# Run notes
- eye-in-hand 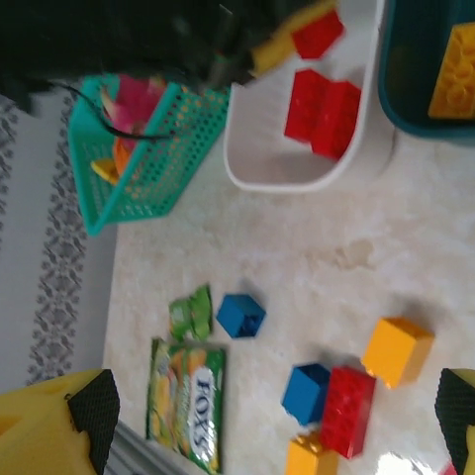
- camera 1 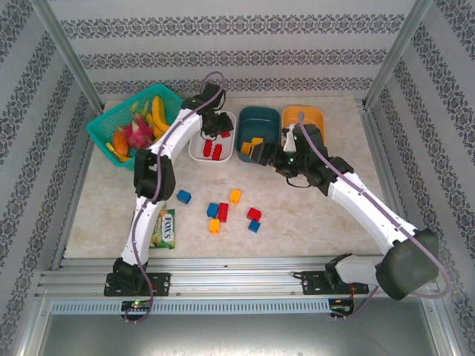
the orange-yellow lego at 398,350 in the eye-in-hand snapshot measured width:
4.1 cm
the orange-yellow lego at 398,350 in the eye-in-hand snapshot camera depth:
26.9 cm
